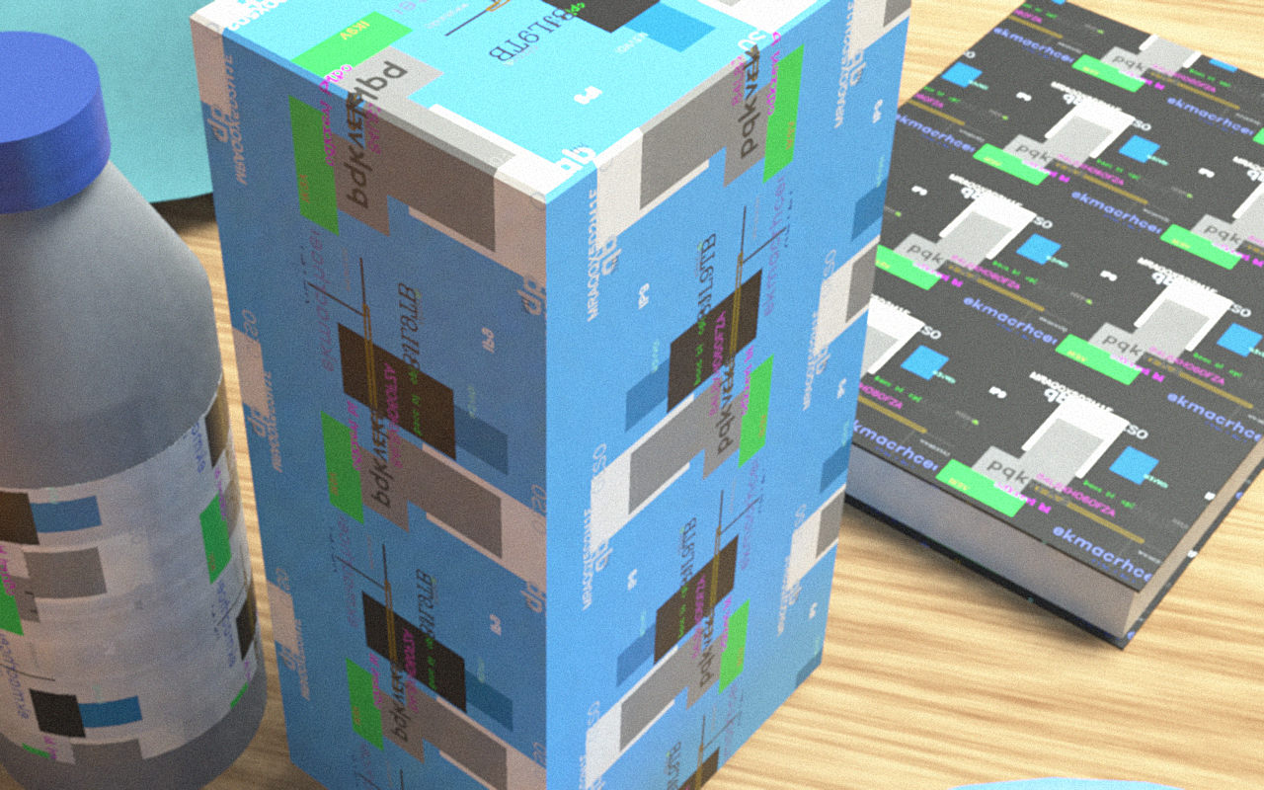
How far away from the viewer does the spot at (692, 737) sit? ~0.388 m
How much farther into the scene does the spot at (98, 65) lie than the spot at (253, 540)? ~0.123 m
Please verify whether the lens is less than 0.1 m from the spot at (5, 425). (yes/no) no
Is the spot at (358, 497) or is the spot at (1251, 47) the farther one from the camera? the spot at (1251, 47)
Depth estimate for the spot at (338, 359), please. ~0.315 m
